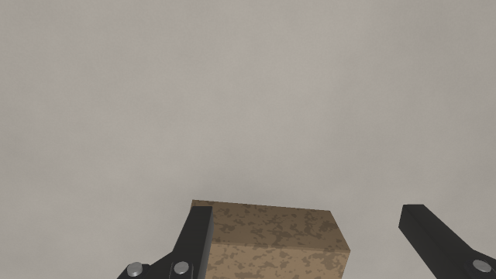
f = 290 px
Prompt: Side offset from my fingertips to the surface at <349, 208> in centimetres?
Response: 3.2 right

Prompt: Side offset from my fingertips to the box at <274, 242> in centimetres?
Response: 1.4 left

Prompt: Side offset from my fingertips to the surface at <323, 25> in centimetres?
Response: 0.7 right

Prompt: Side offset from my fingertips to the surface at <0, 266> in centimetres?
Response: 17.3 left

